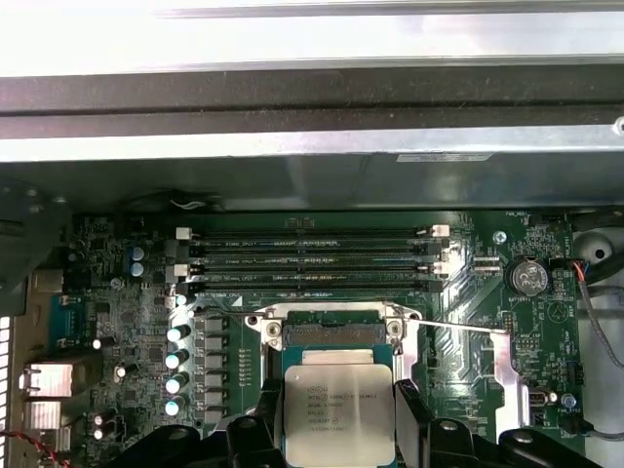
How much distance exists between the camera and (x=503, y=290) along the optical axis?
226 millimetres

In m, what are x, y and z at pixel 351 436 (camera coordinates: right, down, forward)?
(0.016, 0.076, 0.147)

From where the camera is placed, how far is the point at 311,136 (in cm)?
8.1

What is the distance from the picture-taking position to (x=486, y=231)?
0.750 ft

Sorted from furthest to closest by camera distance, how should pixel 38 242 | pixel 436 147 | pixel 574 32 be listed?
1. pixel 574 32
2. pixel 38 242
3. pixel 436 147

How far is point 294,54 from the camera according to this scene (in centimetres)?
26.0

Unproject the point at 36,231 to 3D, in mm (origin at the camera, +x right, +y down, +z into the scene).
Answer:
(-125, -4, 175)

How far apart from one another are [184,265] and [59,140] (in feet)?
0.44

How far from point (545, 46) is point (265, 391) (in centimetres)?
27.9

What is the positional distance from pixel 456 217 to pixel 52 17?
0.30 metres

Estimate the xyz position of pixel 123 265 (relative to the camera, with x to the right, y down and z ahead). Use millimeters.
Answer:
(-113, 16, 232)

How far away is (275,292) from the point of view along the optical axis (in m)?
0.23

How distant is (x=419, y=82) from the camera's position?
81mm

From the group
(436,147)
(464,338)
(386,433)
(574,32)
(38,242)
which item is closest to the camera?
(436,147)

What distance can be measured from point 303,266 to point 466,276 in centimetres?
9.6

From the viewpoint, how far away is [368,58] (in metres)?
0.26

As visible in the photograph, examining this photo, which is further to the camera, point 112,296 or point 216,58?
point 216,58

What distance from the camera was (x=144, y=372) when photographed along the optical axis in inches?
8.90

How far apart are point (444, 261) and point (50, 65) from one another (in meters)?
0.29

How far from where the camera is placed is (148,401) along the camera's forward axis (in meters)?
0.22

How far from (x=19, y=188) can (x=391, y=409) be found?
17.4 cm

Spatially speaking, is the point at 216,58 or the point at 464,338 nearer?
the point at 464,338

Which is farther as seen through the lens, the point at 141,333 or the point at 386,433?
the point at 141,333
